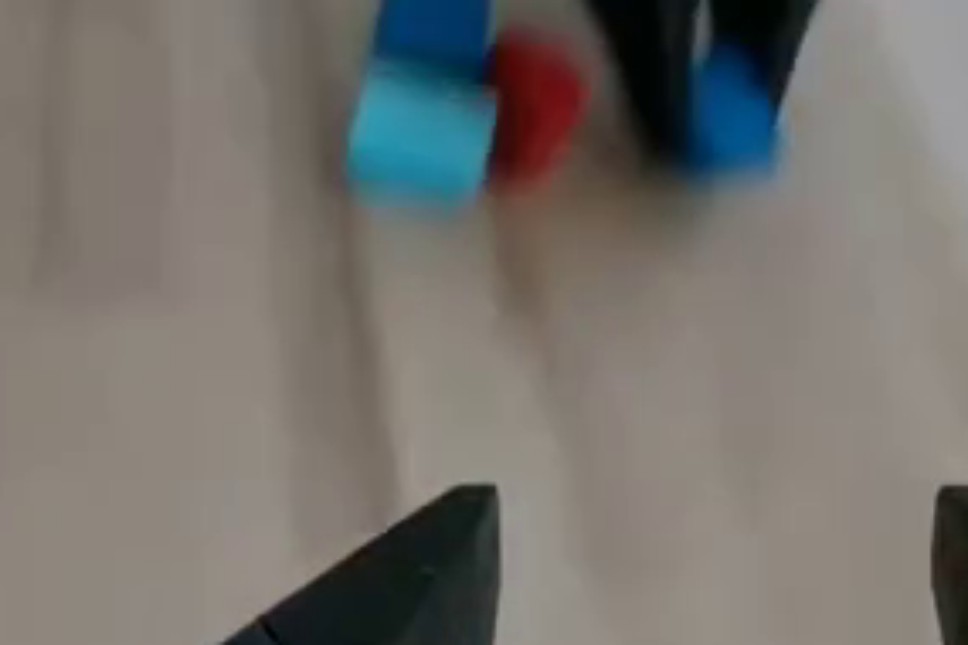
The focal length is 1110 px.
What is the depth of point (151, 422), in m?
0.24
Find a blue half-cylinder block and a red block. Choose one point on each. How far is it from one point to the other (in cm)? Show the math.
Blue half-cylinder block: pixel (735, 113), depth: about 33.8 cm
Red block: pixel (541, 86), depth: about 31.8 cm
Offset in the image plane: about 5.8 cm
Depth offset = 33.8 - 31.8 = 2.0 cm
Distance = sqrt(offset in the image plane^2 + depth offset^2) = sqrt(5.8^2 + 2.0^2) = 6.1 cm
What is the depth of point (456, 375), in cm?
28.3
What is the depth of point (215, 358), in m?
0.26
